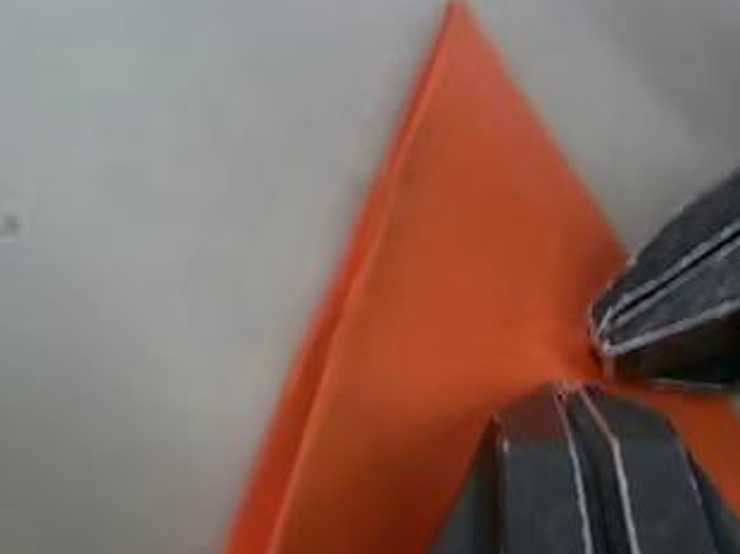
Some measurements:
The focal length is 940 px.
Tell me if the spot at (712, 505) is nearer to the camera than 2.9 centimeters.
No

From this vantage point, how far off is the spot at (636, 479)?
Around 6.8 centimeters

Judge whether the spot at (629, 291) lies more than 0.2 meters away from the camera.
No

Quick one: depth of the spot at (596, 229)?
Around 12.0 centimeters

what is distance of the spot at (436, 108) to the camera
Around 12.6 centimeters

